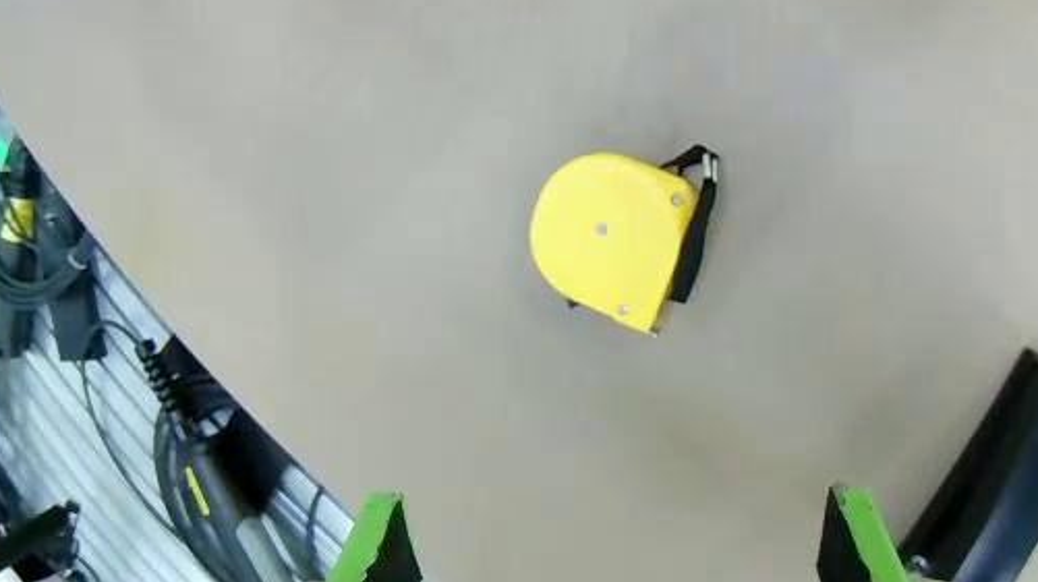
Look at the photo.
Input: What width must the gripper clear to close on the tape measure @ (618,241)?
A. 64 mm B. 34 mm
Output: A
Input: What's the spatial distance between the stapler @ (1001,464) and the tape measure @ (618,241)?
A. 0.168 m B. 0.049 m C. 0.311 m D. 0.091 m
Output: A
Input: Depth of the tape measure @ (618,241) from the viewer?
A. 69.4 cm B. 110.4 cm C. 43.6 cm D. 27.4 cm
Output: D
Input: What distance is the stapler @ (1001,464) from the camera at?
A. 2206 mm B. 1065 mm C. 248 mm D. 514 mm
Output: C
